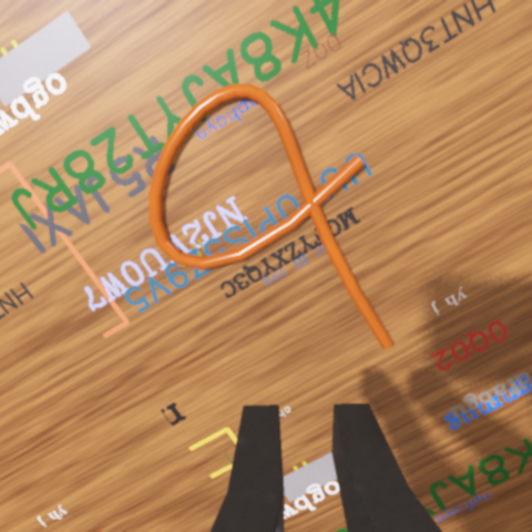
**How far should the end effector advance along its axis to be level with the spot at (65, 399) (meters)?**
0.117m.

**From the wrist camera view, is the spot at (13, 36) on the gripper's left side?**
Yep.

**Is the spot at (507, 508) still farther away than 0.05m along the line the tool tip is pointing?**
Yep.

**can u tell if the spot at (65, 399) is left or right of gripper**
Left.

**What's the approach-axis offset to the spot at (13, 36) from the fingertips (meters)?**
0.124m.

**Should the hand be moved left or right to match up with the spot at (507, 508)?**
Right.

